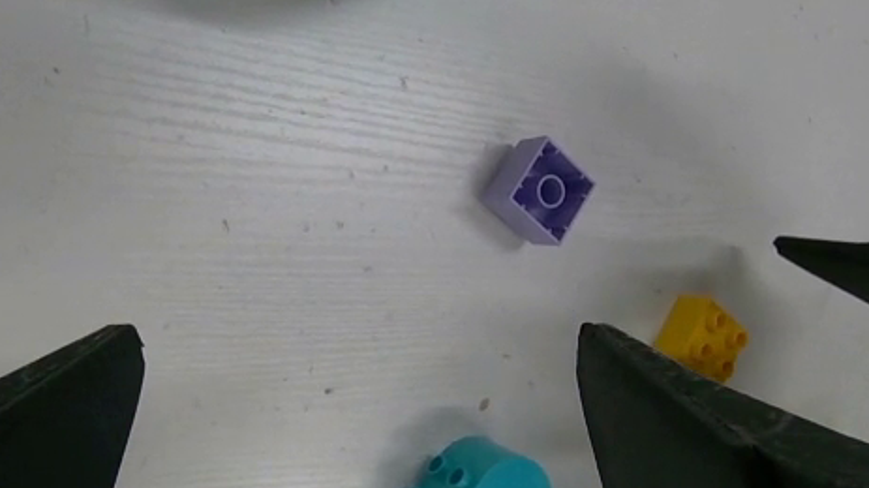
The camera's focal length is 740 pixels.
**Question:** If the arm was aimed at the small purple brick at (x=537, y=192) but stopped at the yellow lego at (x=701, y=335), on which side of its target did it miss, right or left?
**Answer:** right

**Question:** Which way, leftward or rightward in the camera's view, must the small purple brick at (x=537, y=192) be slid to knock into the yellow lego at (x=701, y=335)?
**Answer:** rightward

